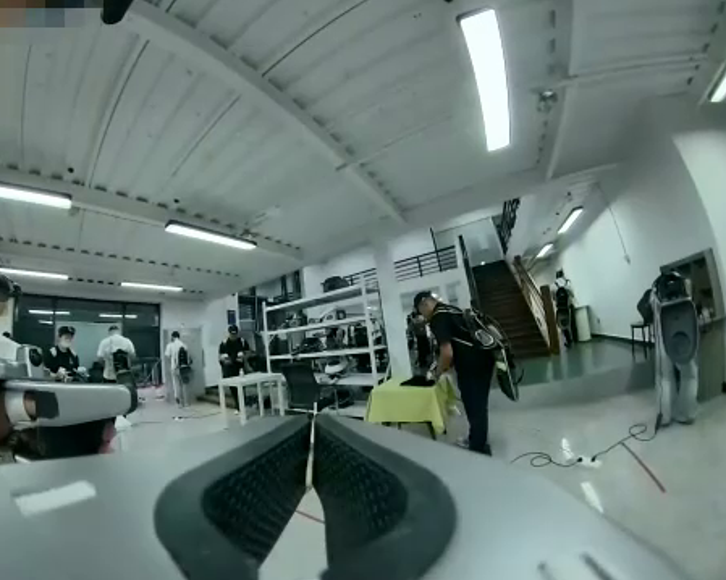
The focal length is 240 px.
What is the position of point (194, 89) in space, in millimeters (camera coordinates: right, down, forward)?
(-1221, -1609, 1314)

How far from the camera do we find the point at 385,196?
11.215 feet

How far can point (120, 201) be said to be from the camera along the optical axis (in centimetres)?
195.3

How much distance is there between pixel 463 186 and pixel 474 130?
119.9 cm

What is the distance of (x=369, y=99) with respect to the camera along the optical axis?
189.8 centimetres

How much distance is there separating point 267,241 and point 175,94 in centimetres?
297.1

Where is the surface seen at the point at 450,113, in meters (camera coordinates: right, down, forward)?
(0.932, -1.754, 2.175)

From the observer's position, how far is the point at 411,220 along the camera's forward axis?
4.028 meters

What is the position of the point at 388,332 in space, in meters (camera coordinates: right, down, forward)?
(0.425, 0.675, 3.948)

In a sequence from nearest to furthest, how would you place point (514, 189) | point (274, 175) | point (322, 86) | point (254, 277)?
point (322, 86) < point (274, 175) < point (514, 189) < point (254, 277)

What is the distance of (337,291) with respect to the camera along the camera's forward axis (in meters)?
3.754

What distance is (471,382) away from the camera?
7.083 ft

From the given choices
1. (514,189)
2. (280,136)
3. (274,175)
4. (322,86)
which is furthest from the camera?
(514,189)

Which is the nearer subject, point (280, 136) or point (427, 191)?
point (280, 136)

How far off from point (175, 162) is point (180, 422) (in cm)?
432.2

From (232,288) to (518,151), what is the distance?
6170 millimetres

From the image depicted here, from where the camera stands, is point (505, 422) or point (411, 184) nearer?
point (505, 422)

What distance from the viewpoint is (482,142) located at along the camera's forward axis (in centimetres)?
265.3

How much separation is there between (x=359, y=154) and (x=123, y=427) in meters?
3.247

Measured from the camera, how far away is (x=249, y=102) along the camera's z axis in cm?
162.3

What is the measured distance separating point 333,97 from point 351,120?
1.049ft

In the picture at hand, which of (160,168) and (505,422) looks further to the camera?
(505,422)

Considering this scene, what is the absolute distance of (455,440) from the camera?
98.21 inches
